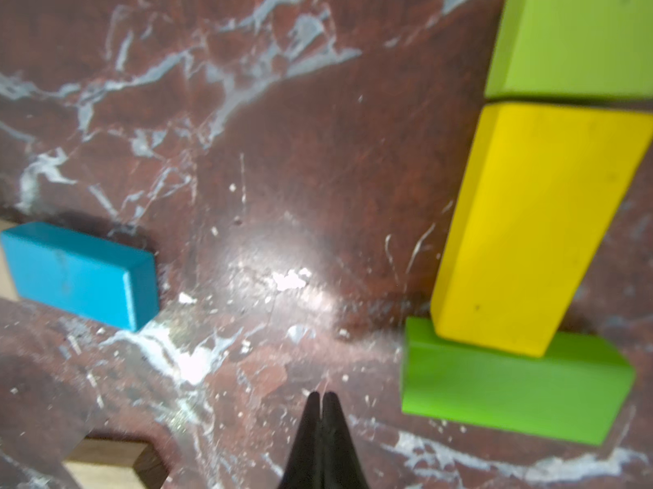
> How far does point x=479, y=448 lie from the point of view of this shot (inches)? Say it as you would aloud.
Five inches
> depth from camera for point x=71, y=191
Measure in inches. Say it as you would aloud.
Four inches
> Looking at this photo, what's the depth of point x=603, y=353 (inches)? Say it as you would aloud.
Three inches
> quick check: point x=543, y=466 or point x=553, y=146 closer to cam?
Point x=553, y=146
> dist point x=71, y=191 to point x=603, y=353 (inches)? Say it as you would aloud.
Eight inches
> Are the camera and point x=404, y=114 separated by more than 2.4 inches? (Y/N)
Y
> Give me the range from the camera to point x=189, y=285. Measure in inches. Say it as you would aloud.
Five inches
